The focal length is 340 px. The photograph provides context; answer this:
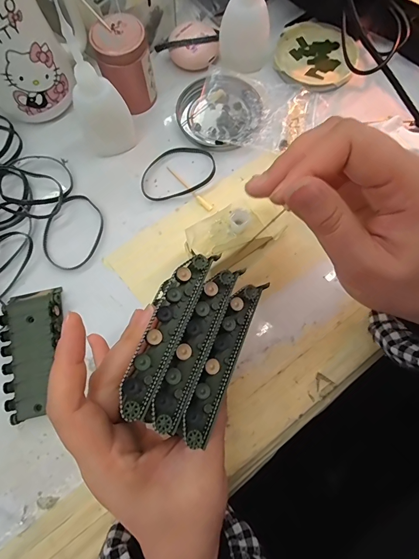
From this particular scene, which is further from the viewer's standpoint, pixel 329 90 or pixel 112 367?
pixel 329 90

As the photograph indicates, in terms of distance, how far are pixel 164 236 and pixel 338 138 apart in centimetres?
17.5

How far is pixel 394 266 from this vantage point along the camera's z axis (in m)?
0.161

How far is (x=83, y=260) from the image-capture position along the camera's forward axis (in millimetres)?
286

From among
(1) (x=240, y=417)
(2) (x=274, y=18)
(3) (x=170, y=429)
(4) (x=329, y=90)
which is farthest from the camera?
(2) (x=274, y=18)

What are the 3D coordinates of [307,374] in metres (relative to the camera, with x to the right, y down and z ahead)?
(0.076, 0.073, 0.259)

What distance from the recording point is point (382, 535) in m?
0.369

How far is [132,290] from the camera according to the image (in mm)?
280

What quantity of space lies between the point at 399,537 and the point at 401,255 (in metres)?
0.372

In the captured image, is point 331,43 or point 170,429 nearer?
point 170,429

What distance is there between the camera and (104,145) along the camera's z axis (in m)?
0.299

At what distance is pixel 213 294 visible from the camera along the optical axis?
18.8cm

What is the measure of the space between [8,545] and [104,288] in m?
0.189

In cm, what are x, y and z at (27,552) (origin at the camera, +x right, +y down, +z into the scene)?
(-12.3, 18.4, 22.9)

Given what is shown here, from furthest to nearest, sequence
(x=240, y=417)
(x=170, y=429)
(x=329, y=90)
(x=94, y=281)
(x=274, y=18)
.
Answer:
(x=274, y=18) → (x=329, y=90) → (x=94, y=281) → (x=240, y=417) → (x=170, y=429)

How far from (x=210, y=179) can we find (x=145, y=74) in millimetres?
107

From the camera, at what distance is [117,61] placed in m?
0.275

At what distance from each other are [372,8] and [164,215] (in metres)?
0.284

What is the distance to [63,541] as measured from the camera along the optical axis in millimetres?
226

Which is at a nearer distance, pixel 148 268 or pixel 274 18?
pixel 148 268

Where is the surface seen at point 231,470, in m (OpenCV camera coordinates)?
(0.016, 0.136, 0.240)

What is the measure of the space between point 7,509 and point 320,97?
425 millimetres

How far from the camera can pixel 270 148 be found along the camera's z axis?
30.0 cm
